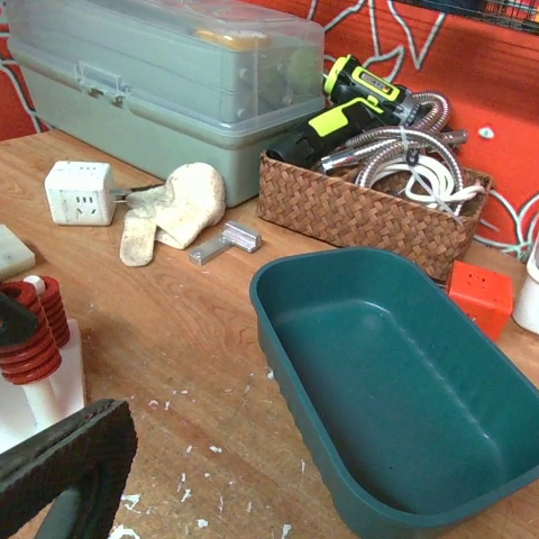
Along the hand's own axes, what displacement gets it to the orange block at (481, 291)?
right: 132 millimetres, down: 133 millimetres and forward: 288 millimetres

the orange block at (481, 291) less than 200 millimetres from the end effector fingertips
nope

